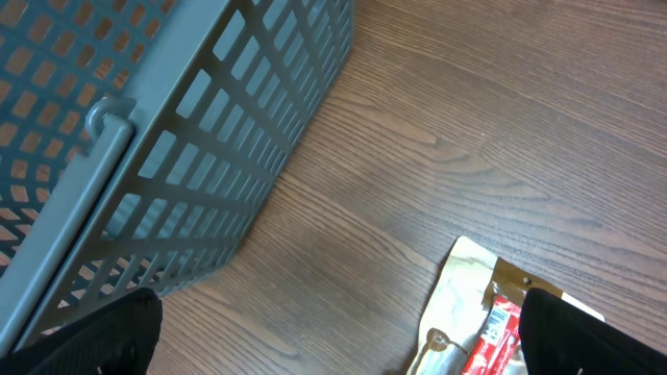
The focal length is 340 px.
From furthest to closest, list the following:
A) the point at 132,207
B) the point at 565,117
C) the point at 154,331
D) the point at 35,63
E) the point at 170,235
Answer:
the point at 565,117 > the point at 35,63 > the point at 170,235 > the point at 132,207 > the point at 154,331

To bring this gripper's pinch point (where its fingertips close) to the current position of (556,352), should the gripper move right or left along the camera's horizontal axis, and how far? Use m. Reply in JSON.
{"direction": "right", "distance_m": 0.051}

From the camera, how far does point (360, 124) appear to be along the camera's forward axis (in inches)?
15.89

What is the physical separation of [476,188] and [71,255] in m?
0.353

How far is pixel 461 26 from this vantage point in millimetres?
406

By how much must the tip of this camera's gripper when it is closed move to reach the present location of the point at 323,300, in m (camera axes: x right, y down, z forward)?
(-0.011, 0.091, 0.280)

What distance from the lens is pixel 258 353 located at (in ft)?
1.234

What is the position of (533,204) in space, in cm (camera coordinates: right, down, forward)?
(21.1, 1.8, 35.8)

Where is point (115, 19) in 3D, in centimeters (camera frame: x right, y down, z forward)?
(-23.9, -18.4, 36.6)

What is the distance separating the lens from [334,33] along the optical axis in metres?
0.306

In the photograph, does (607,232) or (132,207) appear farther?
(607,232)

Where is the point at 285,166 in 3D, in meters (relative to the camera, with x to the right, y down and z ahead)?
(-0.059, -0.026, 0.409)

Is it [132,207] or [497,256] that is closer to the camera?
[132,207]

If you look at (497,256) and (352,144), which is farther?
(352,144)

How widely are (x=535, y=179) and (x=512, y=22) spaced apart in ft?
0.625

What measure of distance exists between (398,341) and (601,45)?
0.398 meters

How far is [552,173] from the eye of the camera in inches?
14.20

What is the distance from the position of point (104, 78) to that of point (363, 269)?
0.367 m

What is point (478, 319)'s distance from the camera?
12.70 inches

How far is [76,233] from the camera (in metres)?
0.141

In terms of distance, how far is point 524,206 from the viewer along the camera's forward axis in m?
0.359

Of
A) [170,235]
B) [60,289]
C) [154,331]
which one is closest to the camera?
[154,331]

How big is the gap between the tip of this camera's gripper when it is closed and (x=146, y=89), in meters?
0.117

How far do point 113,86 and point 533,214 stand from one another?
498 millimetres

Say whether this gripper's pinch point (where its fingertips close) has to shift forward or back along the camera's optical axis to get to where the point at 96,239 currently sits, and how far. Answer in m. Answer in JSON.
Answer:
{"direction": "forward", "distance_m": 0.056}

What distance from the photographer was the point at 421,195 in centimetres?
37.8
